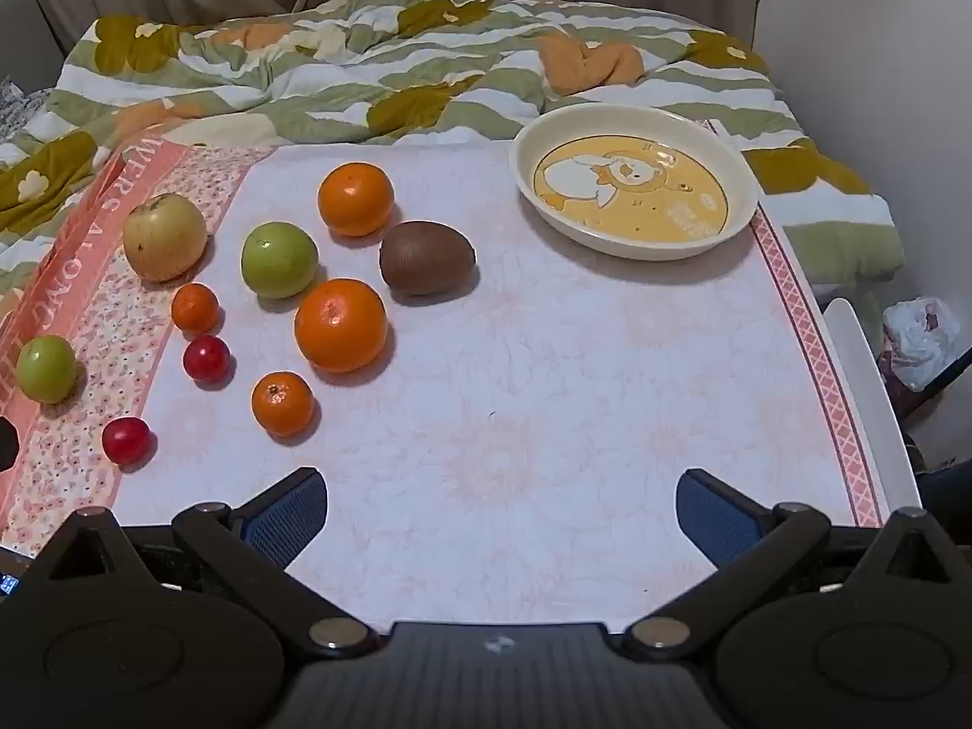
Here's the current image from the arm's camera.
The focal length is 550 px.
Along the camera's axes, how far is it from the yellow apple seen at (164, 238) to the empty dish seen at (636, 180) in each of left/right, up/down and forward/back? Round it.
37 cm right, then 6 cm up, then 8 cm forward
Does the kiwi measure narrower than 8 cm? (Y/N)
Y
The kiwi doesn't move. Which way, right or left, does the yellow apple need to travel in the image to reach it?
right
